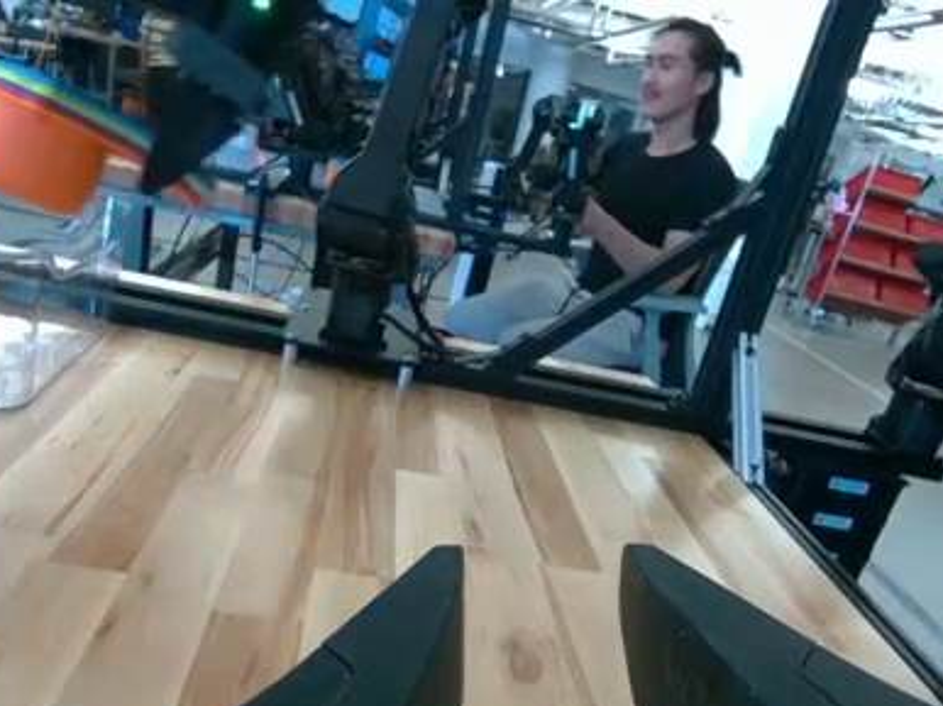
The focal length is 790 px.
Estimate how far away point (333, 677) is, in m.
0.068
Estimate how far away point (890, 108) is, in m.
4.284
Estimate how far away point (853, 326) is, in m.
4.431
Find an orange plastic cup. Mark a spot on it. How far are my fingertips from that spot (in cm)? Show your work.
Where the fingertips would meet: at (552, 584), depth ≈ 11.0 cm
Orange plastic cup: at (20, 147), depth ≈ 44.2 cm
Forward = object depth - fingertip depth = 44.2 - 11.0 = 33.2 cm
Right of the fingertips ≈ -26.9 cm
Down from the fingertips ≈ -18.7 cm
Distance = √(forward² + right² + down²) = √(33.2² + (-26.9)² + (-18.7)²) = 46.6 cm
